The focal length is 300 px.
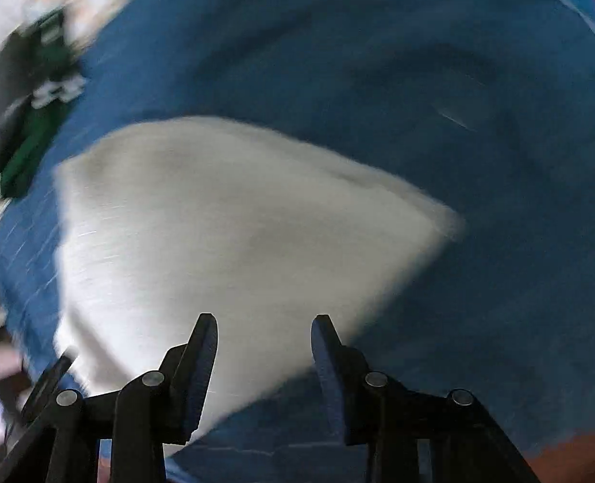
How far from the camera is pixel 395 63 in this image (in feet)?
0.53

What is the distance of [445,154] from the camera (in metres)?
0.16

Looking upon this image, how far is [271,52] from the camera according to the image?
19.1 cm

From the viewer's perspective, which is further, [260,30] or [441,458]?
[260,30]

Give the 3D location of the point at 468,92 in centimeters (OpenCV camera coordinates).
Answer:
(11.1, -9.5, 14.8)

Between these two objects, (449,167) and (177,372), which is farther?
(449,167)

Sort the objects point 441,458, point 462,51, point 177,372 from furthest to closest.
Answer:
1. point 462,51
2. point 177,372
3. point 441,458

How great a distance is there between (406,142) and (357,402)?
15.0 cm

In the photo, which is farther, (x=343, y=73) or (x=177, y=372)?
(x=343, y=73)

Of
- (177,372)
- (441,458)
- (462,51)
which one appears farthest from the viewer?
(462,51)

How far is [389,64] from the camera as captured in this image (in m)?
0.16

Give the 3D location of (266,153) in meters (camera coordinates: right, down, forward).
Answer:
(-0.021, -0.062, 0.200)

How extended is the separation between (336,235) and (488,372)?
5.73 inches

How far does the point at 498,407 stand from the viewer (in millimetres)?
154

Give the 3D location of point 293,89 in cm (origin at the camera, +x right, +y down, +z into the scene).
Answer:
(-0.1, -10.7, 18.8)

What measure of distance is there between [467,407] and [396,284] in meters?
0.11

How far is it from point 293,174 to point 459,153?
0.11 meters

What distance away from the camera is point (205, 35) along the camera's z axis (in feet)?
0.68

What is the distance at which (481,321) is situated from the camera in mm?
159

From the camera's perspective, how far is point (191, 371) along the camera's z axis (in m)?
0.08

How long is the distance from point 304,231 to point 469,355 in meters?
0.14

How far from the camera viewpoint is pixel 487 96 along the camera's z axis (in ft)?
0.47

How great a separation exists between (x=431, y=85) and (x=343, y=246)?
122 millimetres
